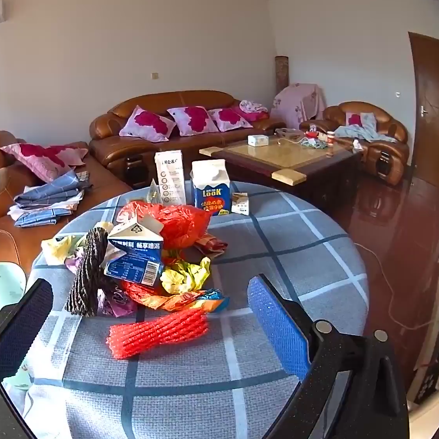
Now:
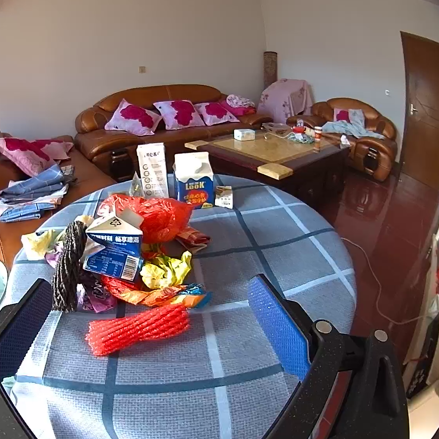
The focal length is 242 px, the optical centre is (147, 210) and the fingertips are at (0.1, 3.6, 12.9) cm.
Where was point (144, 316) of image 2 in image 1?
[165, 320]
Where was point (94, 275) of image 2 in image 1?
[114, 280]
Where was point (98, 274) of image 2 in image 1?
[119, 280]
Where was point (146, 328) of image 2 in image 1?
[166, 332]
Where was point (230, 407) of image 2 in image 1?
[246, 408]
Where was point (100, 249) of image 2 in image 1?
[121, 255]
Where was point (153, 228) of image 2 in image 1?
[172, 235]
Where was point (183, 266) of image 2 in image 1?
[203, 272]
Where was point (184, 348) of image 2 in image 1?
[202, 351]
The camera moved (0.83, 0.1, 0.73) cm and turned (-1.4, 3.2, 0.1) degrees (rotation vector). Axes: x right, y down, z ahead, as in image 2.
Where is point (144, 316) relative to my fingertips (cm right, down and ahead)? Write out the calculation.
Same point in image 1: (165, 320)
Lens distortion: small
Without the rotation = (165, 320) rotated by (1.4, -3.2, -0.1) degrees = (152, 313)
Shift in x = 152 − 144 = 8 px, too small to triangulate
Estimated depth ≈ 23.9 cm
Right of the camera ≈ -0.3 cm
Down from the camera ≈ 11.1 cm
Offset = (right, down, depth) − fingertips = (-0.3, 11.1, 23.9) − (0.1, 3.6, 12.9) = (-0.4, 7.5, 11.0) cm
Would closing now pinch that exact spot? no
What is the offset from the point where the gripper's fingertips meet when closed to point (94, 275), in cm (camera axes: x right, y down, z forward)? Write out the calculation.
Same point in image 1: (114, 280)
Lens distortion: small
Without the rotation = (114, 280) rotated by (1.4, -3.2, -0.1) degrees = (101, 274)
Shift in x = 101 − 94 = 7 px, too small to triangulate
Estimated depth ≈ 30.9 cm
Right of the camera ≈ -7.1 cm
Down from the camera ≈ 8.6 cm
Offset = (right, down, depth) − fingertips = (-7.1, 8.6, 30.9) − (0.1, 3.6, 12.9) = (-7.2, 5.0, 18.0) cm
Would closing now pinch that exact spot? no
